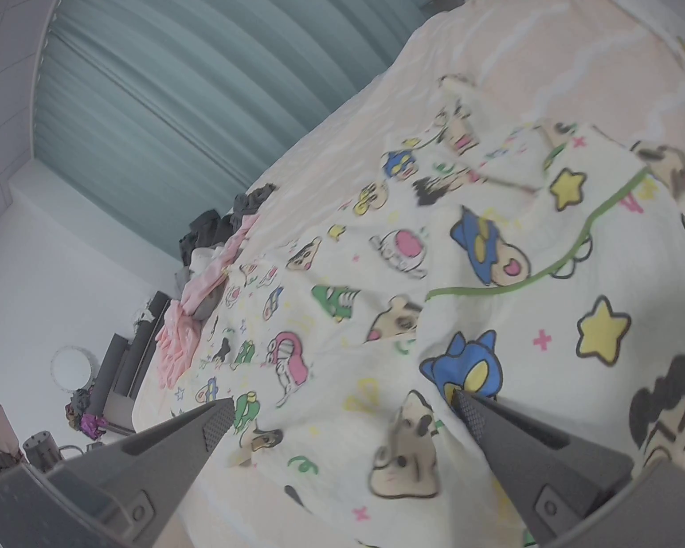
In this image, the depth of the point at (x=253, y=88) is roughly 1092 millimeters.
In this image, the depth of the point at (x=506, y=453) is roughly 48 millimeters.
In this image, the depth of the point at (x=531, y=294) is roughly 93 millimeters.
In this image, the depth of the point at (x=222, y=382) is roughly 240 millimeters.
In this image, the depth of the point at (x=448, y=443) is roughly 75 millimeters.
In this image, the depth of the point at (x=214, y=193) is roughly 1684 millimeters.
